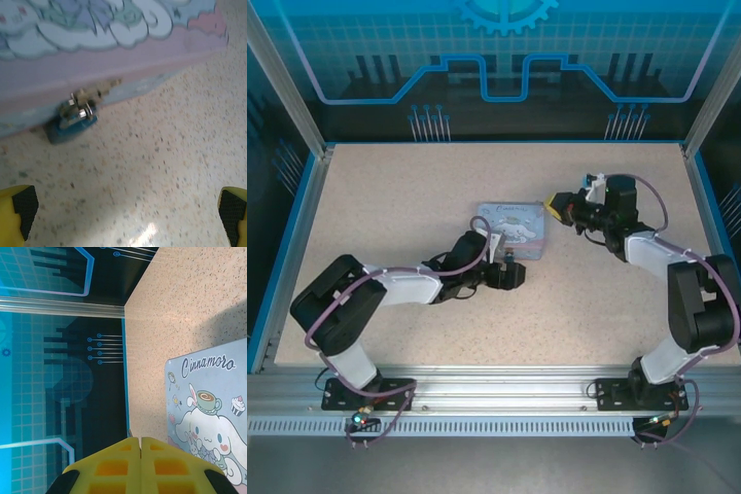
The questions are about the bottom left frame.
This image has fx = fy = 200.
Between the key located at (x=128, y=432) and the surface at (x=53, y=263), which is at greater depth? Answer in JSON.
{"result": "key located at (x=128, y=432)"}

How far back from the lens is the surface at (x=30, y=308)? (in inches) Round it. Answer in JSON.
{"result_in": 30}

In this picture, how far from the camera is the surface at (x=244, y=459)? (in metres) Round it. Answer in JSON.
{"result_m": 0.15}

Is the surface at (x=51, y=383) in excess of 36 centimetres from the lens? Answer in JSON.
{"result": true}

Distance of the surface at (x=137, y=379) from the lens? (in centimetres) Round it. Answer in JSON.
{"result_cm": 64}

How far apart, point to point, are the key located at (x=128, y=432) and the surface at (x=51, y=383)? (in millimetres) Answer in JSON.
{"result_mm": 346}

